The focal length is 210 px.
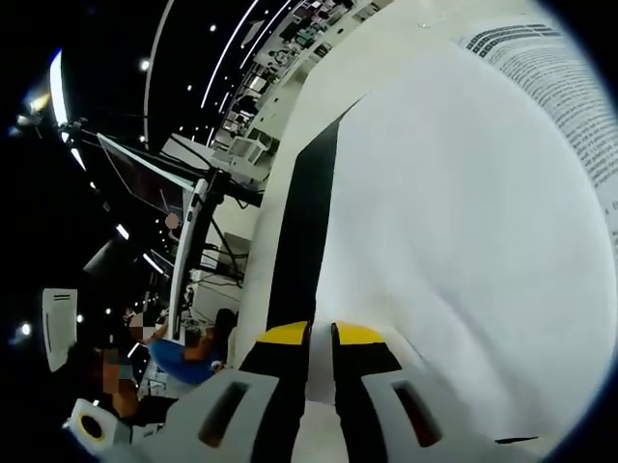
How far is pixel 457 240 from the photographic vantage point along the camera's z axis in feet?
0.27

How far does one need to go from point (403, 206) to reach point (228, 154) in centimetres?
343.4

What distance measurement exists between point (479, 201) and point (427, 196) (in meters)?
0.03

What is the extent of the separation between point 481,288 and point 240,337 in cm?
32.8

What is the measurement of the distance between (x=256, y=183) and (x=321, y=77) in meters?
3.23

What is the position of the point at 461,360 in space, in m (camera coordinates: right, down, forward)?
(0.062, 0.053, 0.059)

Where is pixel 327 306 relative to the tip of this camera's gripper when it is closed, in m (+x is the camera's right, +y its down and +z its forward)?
(0.004, -0.008, 0.023)

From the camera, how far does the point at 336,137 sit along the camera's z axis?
0.23 meters

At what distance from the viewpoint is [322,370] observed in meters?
0.12

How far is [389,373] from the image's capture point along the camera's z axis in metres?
0.06

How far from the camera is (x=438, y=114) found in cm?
10.7

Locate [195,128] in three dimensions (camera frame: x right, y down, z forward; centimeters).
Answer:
(-325.3, -287.9, 419.0)

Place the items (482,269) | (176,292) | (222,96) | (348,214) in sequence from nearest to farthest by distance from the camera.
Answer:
(482,269) < (348,214) < (176,292) < (222,96)

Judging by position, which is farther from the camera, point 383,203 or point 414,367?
point 383,203

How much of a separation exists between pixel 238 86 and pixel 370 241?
5.98 m

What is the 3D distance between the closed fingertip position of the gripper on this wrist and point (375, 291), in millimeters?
43

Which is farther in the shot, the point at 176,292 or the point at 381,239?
the point at 176,292

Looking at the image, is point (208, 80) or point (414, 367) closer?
point (414, 367)

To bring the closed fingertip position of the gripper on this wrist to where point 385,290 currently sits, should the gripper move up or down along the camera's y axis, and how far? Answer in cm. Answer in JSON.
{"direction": "up", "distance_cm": 3.0}

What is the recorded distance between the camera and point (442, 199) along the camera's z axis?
0.311ft

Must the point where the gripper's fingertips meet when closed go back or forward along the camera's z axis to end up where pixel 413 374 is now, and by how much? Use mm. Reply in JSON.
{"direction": "back", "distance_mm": 69}

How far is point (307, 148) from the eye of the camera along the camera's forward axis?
307mm

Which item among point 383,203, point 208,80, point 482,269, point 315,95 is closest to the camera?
point 482,269

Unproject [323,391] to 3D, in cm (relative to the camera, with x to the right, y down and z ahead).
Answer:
(0.4, 11.1, 11.5)

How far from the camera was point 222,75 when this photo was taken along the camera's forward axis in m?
3.67

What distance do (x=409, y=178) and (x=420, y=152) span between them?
21 millimetres

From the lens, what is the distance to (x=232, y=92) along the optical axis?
4.09 meters
